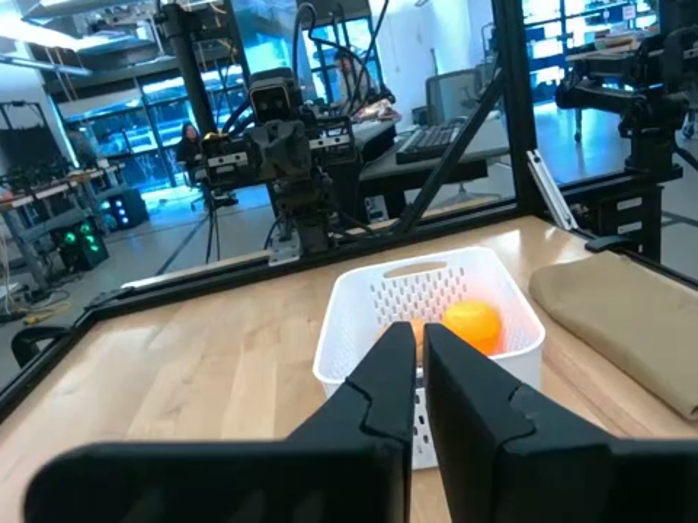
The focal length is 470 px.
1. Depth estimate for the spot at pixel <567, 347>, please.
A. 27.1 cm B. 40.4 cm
B. 40.4 cm
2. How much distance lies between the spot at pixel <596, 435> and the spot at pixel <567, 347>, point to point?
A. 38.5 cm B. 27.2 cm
A. 38.5 cm
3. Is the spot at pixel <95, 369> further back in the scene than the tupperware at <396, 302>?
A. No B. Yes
B. Yes
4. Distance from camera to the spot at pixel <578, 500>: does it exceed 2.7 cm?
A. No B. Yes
B. Yes
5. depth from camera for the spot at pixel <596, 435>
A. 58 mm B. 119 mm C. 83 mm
A. 58 mm
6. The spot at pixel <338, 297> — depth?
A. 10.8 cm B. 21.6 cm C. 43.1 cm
C. 43.1 cm
